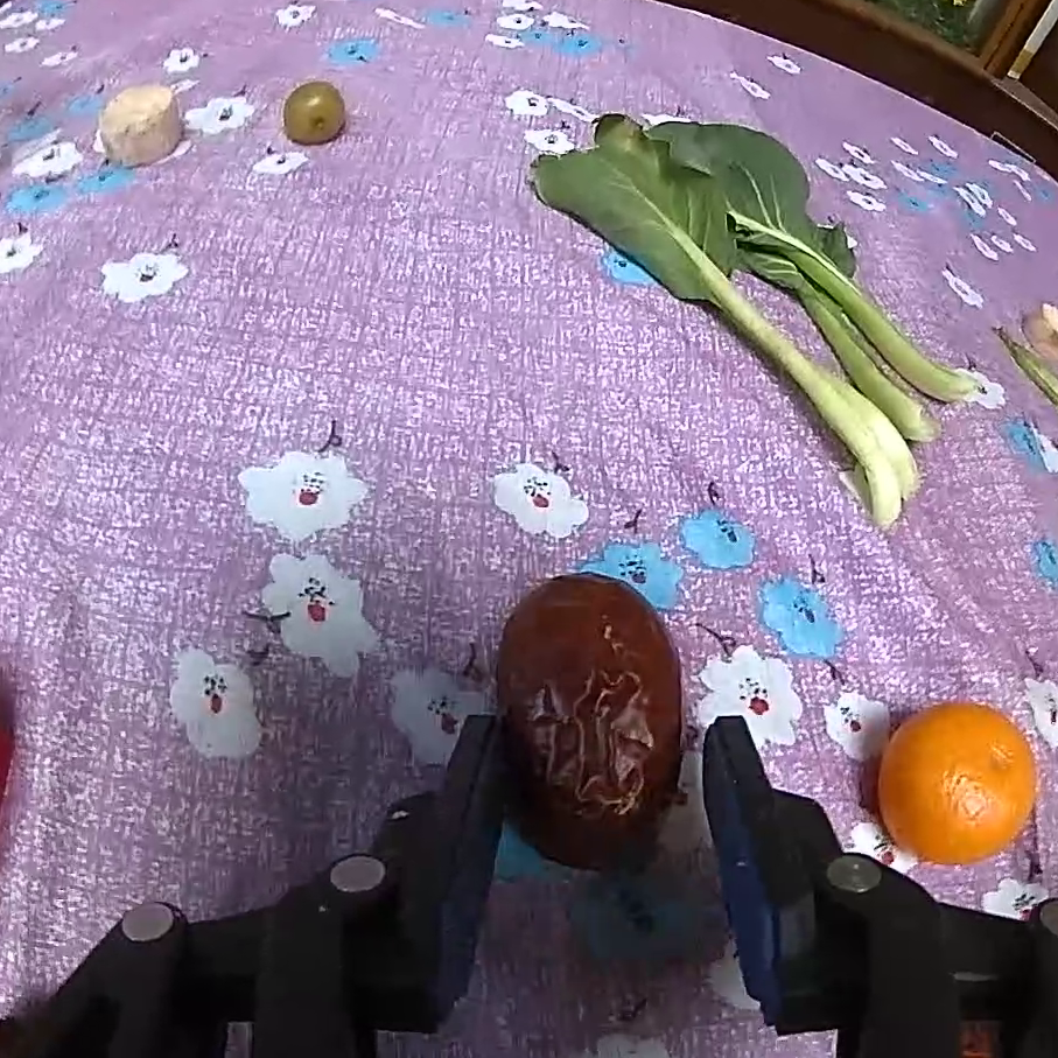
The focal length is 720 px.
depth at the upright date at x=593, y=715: 11.0 cm
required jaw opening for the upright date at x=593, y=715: 3.0 cm
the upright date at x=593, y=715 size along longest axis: 5.2 cm
